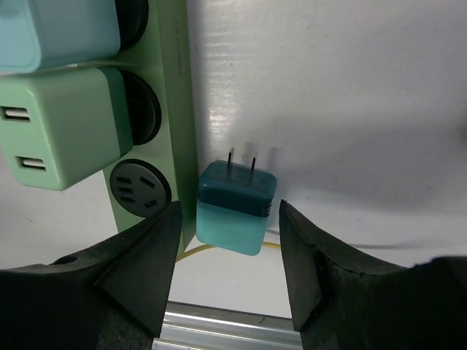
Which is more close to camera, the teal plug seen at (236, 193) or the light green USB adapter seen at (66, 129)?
The light green USB adapter.
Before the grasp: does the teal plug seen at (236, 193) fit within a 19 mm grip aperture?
Nope.
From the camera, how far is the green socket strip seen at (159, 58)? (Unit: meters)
Looks like 0.124 m.
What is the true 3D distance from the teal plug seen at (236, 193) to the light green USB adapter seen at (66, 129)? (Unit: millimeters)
Somewhere around 84 mm.
